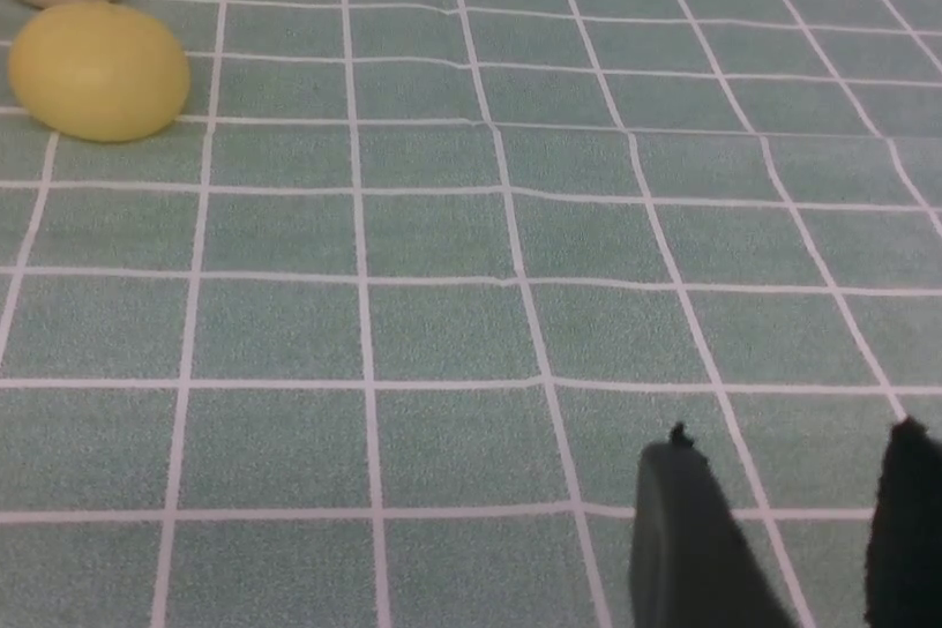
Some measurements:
**Question:** Let's figure out how wide the yellow bun at x=98, y=62 is. In centimetres, please. Return JSON.
**Answer:** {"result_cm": 5.6}

